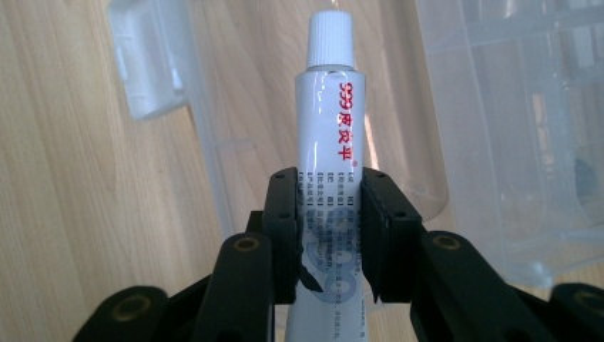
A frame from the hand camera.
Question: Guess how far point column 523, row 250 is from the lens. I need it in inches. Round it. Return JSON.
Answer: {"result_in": 11}

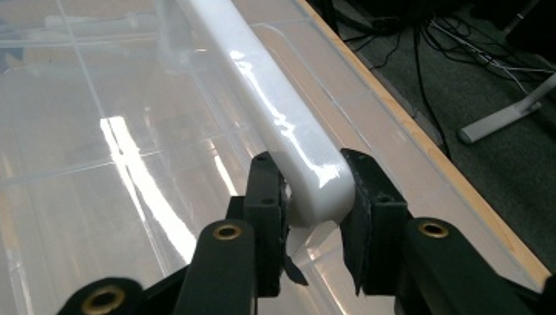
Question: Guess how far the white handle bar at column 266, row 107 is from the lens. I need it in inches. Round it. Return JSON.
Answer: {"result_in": 4}

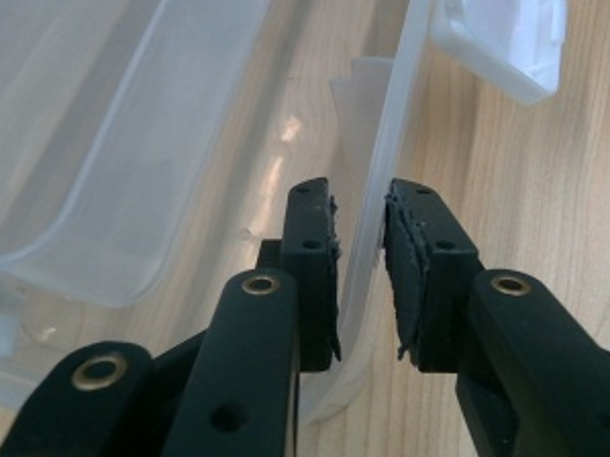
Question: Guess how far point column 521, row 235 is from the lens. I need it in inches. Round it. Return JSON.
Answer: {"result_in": 7}

